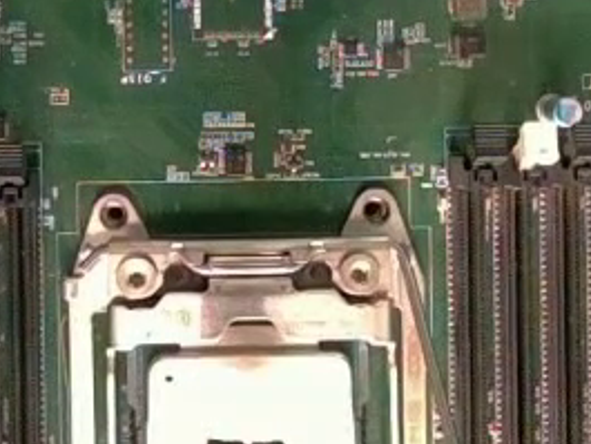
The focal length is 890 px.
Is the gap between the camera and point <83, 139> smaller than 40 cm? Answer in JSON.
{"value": true}
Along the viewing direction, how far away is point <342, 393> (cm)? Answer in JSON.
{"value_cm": 18.8}
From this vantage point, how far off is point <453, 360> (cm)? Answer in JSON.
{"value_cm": 19.7}
